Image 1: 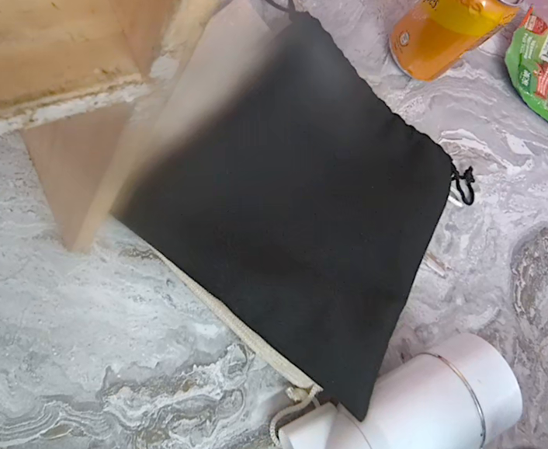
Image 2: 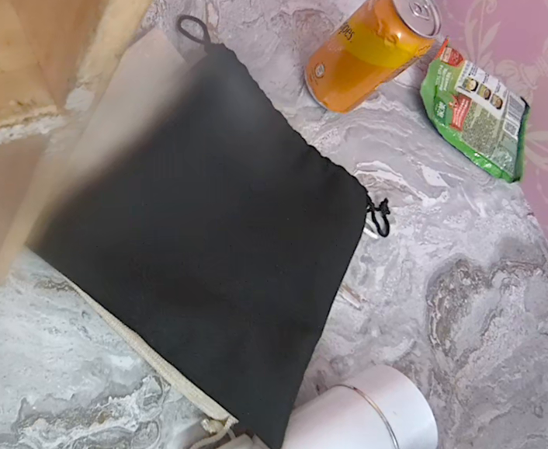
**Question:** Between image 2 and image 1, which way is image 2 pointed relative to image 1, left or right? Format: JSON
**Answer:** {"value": "right"}

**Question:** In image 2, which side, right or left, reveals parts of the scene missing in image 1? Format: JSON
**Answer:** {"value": "right"}

